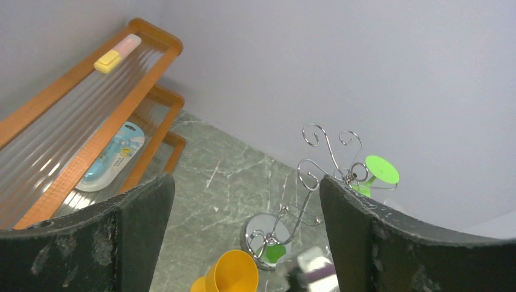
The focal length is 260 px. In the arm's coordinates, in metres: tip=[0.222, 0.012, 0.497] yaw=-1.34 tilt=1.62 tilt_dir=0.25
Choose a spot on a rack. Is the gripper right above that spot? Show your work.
Rack: at (58, 132)
Where the gripper would land: below the picture
Gap right in the picture ≈ -0.172 m
Gap up in the picture ≈ 0.146 m
Picture right, in the arm's axes = (cos(yaw), sin(yaw)) = (cos(-1.34), sin(-1.34)) = (0.229, -0.973)
Picture up, in the arm's axes = (-sin(yaw), cos(yaw)) = (0.973, 0.229)
Move = gap right × picture right + gap up × picture up = -0.172 × (0.229, -0.973) + 0.146 × (0.973, 0.229) = (0.103, 0.201) m
Goal = tip + move = (0.222, 0.012) + (0.103, 0.201) = (0.325, 0.213) m
Length of the move = √(0.103² + 0.201²) = 0.226 m
Lined up (within 0.02 m)? 0.226 ≥ 0.02, so no
